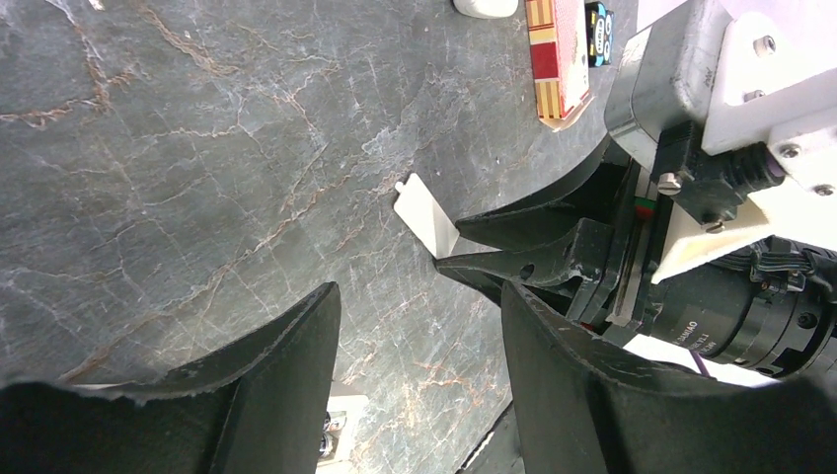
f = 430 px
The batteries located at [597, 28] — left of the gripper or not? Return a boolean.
False
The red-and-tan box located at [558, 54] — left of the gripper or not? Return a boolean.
False
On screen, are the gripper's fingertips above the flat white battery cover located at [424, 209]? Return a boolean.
False
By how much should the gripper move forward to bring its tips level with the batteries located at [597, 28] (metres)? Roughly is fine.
0.30 metres
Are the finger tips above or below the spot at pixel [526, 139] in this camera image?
Below
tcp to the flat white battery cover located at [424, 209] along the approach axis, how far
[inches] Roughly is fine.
3 inches
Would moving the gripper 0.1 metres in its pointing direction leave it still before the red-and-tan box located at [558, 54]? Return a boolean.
True
